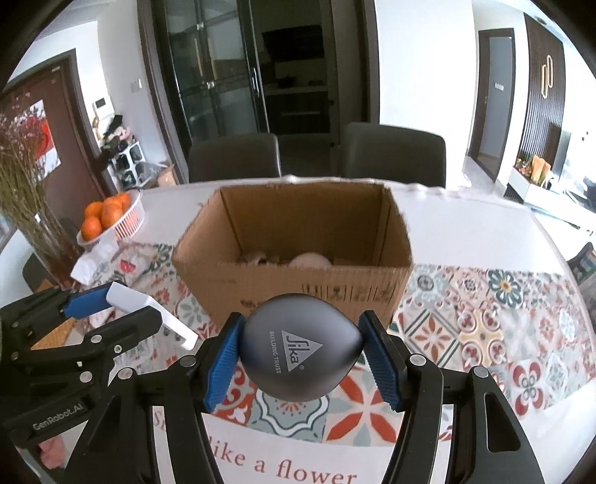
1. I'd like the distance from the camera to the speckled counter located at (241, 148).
Not in view.
